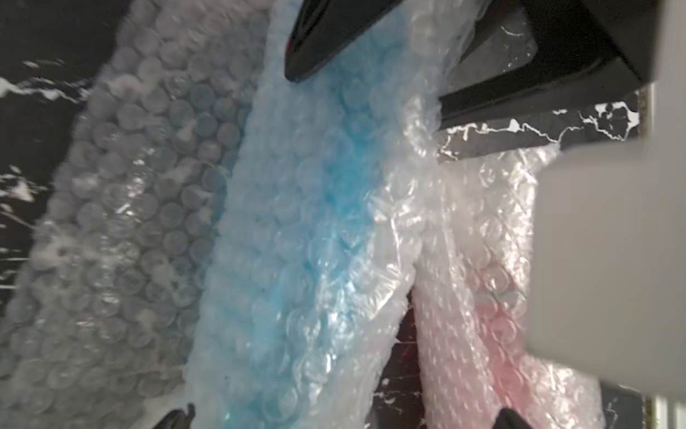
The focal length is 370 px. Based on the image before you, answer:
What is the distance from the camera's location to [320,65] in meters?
0.122

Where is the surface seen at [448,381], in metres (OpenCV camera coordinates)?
(0.046, 0.068, 0.161)

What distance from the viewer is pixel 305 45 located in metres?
0.118

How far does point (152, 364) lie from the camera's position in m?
0.158

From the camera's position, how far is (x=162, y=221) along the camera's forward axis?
15.9 cm

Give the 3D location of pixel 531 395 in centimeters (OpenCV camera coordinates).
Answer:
(7.6, 6.9, 15.1)

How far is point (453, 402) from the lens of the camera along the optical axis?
0.159 meters

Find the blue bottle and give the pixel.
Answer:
(302,239)

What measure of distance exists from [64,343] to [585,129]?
11.41 inches

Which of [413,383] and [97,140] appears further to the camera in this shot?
[413,383]

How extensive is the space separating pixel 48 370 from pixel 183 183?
0.086 m

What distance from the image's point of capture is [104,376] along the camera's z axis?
15.2 centimetres

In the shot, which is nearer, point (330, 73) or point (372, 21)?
point (372, 21)

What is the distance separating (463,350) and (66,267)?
0.164m

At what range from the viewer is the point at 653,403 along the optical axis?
24.8 cm

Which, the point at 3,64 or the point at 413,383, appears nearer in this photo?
the point at 3,64

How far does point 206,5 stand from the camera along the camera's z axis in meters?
0.166
